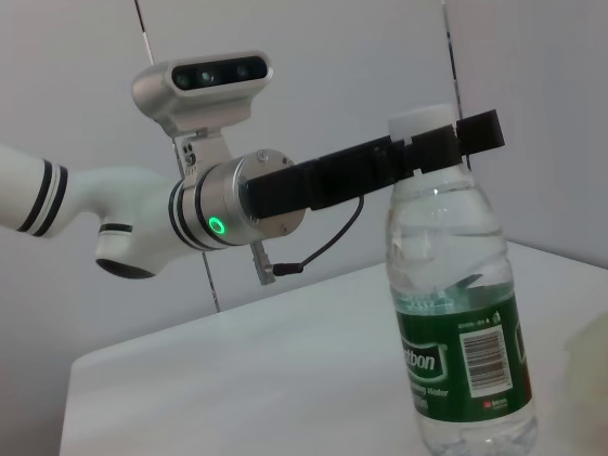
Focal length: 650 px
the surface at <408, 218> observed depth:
34.7 cm.
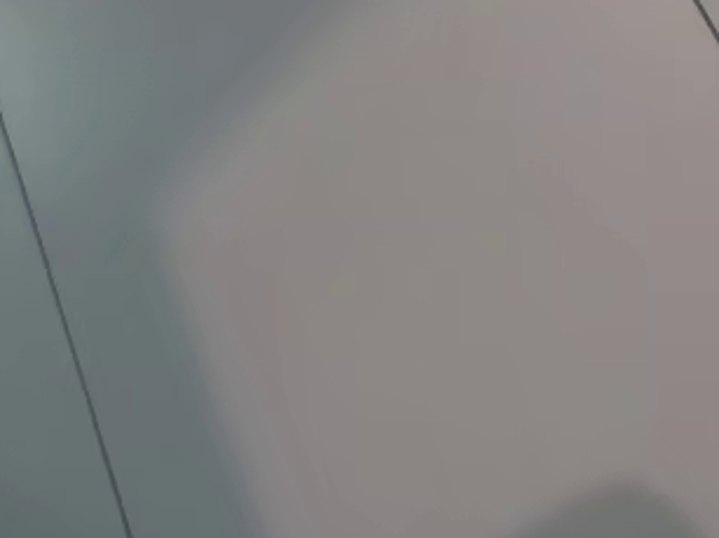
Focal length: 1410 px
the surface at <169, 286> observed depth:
76.2 cm.
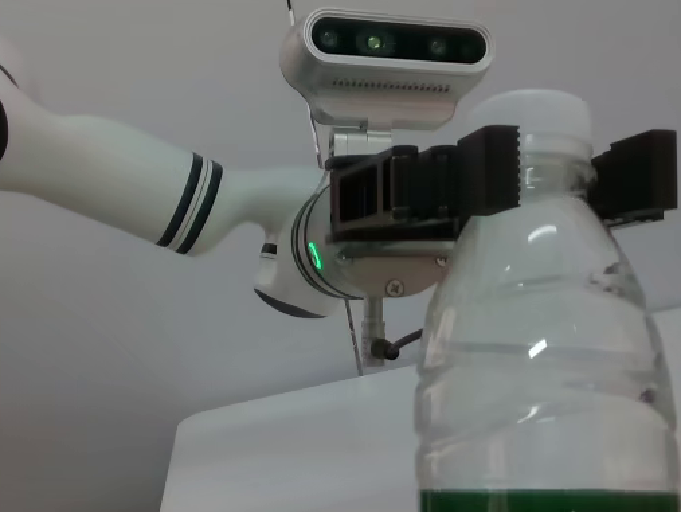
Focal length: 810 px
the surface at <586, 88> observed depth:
83.0 cm.
